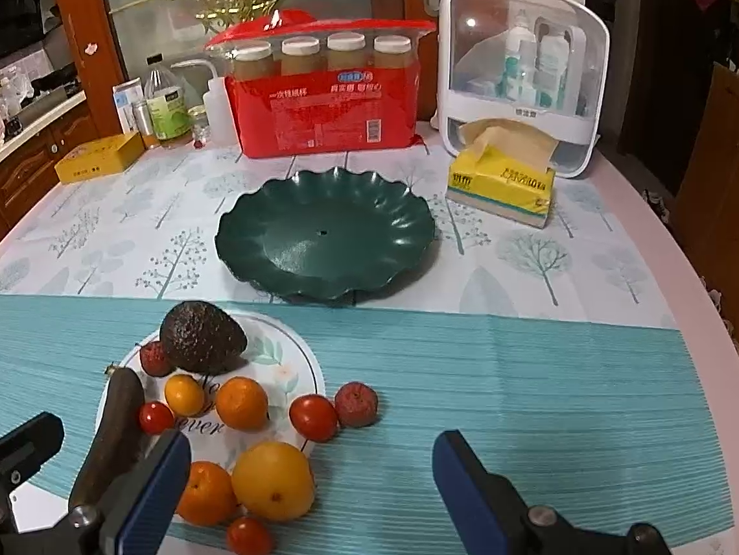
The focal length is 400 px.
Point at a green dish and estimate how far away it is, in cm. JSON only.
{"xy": [336, 232], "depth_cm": 43.7}
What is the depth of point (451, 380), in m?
0.307
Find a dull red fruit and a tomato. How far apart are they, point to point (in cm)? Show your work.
Dull red fruit: at (354, 399), depth ~ 27.6 cm
Tomato: at (311, 414), depth ~ 27.2 cm
Offset across the image ~ 3.2 cm
Depth offset = 27.6 - 27.2 = 0.4 cm
Total distance = sqrt(offset across the image**2 + depth offset**2) = sqrt(3.2**2 + 0.4**2) = 3.2 cm
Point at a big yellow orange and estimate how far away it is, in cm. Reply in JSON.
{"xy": [271, 478], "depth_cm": 22.5}
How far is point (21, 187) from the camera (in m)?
1.225
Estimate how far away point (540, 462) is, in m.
0.250
